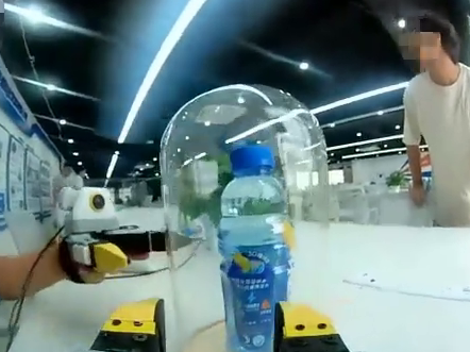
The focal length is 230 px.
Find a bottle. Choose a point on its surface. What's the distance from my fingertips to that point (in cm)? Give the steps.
Where the fingertips would meet: at (239, 285), depth ≈ 12.8 cm
Bottle: at (252, 245), depth ≈ 17.4 cm
Ahead = object depth - fingertip depth = 17.4 - 12.8 = 4.6 cm
Right of the fingertips ≈ 1.4 cm
Down from the fingertips ≈ -1.4 cm
Total distance = sqrt(ahead^2 + right^2 + down^2) = sqrt(4.6^2 + 1.4^2 + (-1.4)^2) = 5.0 cm
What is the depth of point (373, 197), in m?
0.94
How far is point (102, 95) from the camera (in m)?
3.24
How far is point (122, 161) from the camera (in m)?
5.39
